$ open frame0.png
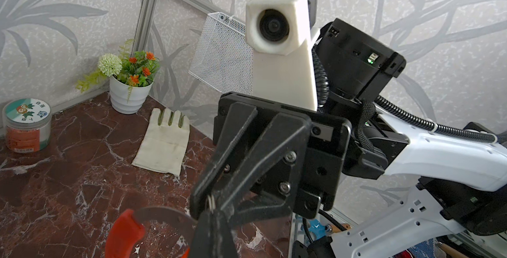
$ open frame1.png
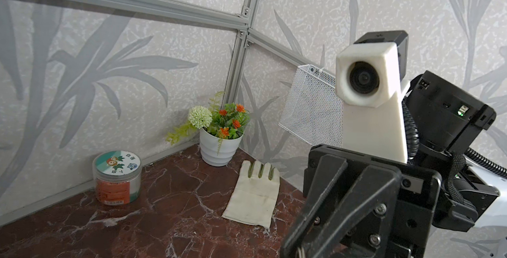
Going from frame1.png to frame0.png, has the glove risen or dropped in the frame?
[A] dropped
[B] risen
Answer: B
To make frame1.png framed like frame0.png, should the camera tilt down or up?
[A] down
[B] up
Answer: A
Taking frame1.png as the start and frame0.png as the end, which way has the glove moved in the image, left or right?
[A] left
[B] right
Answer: A
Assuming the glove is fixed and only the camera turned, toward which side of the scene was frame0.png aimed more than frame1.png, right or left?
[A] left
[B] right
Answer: B
